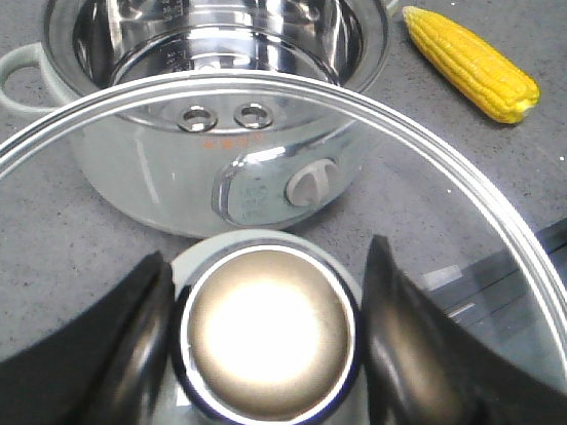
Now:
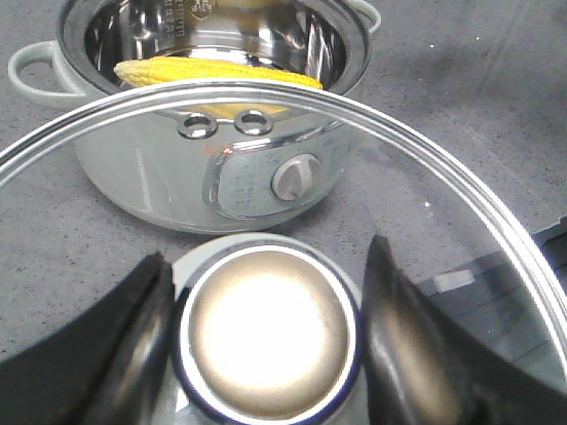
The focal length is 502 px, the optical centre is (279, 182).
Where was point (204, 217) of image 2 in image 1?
[213, 224]
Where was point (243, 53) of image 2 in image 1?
[249, 31]
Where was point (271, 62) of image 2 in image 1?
[281, 40]
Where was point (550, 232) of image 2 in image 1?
out of view
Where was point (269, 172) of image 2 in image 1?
[283, 181]
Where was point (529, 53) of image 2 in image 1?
[559, 7]
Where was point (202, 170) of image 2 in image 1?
[210, 183]
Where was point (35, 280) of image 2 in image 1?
[43, 296]
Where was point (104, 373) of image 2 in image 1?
on the gripper
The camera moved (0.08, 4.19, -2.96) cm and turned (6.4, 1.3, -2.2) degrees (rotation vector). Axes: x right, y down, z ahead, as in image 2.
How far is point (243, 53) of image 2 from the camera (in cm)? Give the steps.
Match in image 1: (249, 31)
Lens distortion: small
With the camera's turn undone = (249, 31) rotated by (-6.4, -1.3, 2.2) degrees = (243, 89)
Disparity in y = 89 - 53 = 36 px
Pixels from centre = 89 - 182 = -93 px
Depth = (focal length * move down - pixels from centre * move ahead) / disparity = (502 * 4.19 - (-93) * (-2.96)) / 36 = (2103.38 - 275.28) / 36 = 1828.1 / 36 = 50.8 cm
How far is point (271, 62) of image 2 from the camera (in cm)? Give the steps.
Match in image 1: (281, 40)
Lens distortion: small
With the camera's turn undone = (281, 40) rotated by (-6.4, -1.3, 2.2) degrees = (274, 99)
Disparity in y = 99 - 62 = 37 px
Pixels from centre = 99 - 182 = -83 px
Depth = (focal length * move down - pixels from centre * move ahead) / disparity = (502 * 4.19 - (-83) * (-2.96)) / 37 = (2103.38 - 245.68) / 37 = 1857.7 / 37 = 50.2 cm
